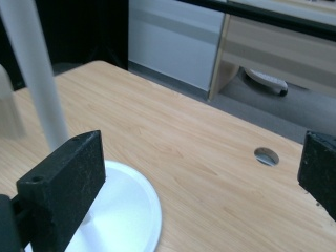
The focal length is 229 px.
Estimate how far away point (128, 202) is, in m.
0.33
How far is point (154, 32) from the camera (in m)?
1.66
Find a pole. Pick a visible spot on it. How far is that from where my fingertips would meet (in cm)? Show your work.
Where the fingertips would meet: pixel (200, 143), depth: about 11.2 cm
Pole: pixel (30, 68), depth: about 15.5 cm
Ahead = object depth - fingertip depth = 15.5 - 11.2 = 4.3 cm
Right of the fingertips: about -11.2 cm
Down from the fingertips: about -4.8 cm
Distance = sqrt(ahead^2 + right^2 + down^2) = sqrt(4.3^2 + (-11.2)^2 + (-4.8)^2) = 12.9 cm
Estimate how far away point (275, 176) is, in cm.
41.1
